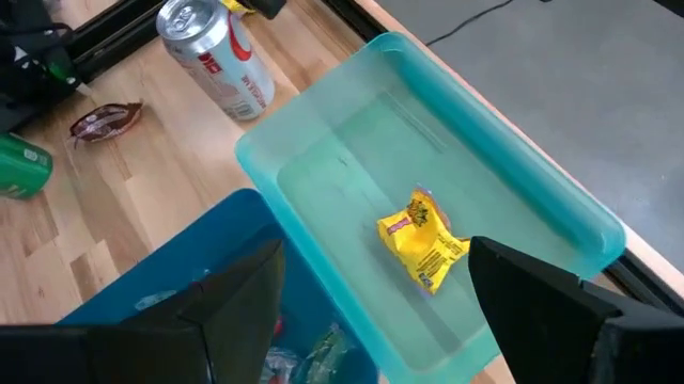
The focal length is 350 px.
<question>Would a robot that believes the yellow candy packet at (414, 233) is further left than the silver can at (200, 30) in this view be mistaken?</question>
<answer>yes</answer>
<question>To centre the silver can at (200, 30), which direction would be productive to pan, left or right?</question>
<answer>left</answer>
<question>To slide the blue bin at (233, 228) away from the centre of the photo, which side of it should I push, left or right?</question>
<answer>right</answer>
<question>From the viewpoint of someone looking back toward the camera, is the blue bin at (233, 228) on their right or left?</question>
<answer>right</answer>
